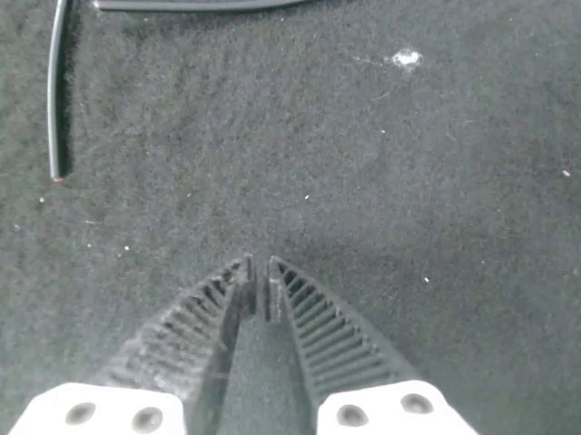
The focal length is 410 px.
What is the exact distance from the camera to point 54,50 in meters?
0.139

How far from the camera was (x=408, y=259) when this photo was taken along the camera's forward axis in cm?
13.0

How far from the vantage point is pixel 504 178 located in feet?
0.436

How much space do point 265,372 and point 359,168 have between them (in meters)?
0.070

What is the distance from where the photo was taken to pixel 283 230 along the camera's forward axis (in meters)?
0.131

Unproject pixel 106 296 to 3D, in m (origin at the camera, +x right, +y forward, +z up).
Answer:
(-0.057, 0.131, -0.027)

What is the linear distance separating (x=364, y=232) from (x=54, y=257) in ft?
0.326

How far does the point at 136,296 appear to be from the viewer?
5.17 inches

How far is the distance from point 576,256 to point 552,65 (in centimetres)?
6.4

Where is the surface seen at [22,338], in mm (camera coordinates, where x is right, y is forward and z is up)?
(-84, 132, -41)

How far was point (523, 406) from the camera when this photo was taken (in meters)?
0.127

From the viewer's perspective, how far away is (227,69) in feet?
0.444

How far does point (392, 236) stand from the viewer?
0.429 ft

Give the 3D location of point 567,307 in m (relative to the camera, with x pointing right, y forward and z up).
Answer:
(0.088, 0.129, -0.030)

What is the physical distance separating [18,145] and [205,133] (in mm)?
61

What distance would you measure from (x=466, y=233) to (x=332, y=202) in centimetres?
4.3

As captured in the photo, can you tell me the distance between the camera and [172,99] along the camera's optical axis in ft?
0.444

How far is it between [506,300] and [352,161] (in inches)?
2.54
